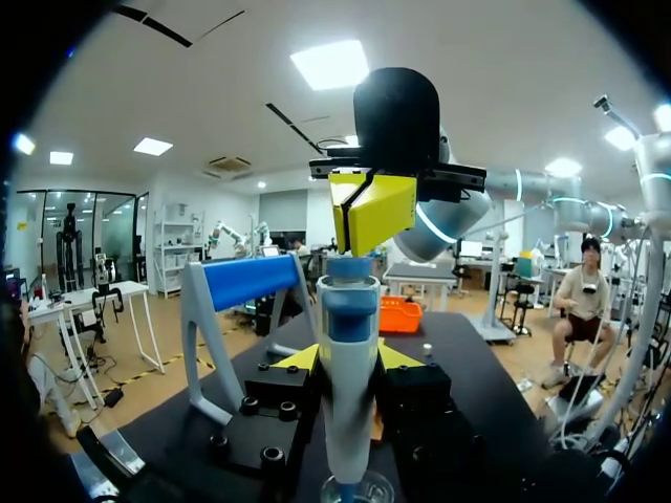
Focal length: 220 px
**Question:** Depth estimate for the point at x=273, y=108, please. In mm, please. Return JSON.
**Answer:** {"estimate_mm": 2014}

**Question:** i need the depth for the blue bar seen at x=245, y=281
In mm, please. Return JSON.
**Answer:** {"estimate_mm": 335}

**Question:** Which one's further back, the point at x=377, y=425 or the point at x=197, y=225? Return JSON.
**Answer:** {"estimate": "point at x=197, y=225"}

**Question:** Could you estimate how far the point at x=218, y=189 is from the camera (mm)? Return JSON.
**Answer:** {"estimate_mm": 4767}

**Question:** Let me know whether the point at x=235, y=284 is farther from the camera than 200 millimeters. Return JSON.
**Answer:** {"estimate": true}

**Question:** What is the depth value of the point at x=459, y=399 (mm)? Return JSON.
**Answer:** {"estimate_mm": 342}

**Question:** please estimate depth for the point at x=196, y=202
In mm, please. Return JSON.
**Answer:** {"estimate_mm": 4118}

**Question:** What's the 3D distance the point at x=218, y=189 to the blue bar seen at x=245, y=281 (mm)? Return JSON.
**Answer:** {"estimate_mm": 5725}

